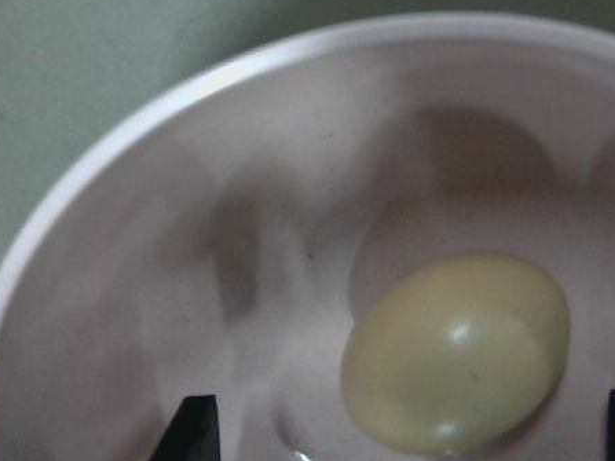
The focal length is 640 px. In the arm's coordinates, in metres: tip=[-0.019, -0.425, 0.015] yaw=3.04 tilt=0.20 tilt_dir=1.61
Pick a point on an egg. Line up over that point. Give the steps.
Egg: at (460, 350)
Going straight down, the gripper lands at: (408, 410)
Offset right in the image ~ 0.010 m
Offset up in the image ~ 0.025 m
Image right, in the arm's axes = (cos(yaw), sin(yaw)) = (cos(3.04), sin(3.04)) = (-0.995, 0.101)
Image up, in the arm's axes = (-sin(yaw), cos(yaw)) = (-0.101, -0.995)
Move = offset right * image right + offset up * image up = 0.010 * (-0.995, 0.101) + 0.025 * (-0.101, -0.995) = (-0.012, -0.024) m
Goal = tip + move = (-0.019, -0.425) + (-0.012, -0.024) = (-0.031, -0.449) m
Distance to move = sqrt((-0.012)**2 + (-0.024)**2) = 0.027 m
Lined up before the move (within 0.02 m)? 0.027 >= 0.02, so no
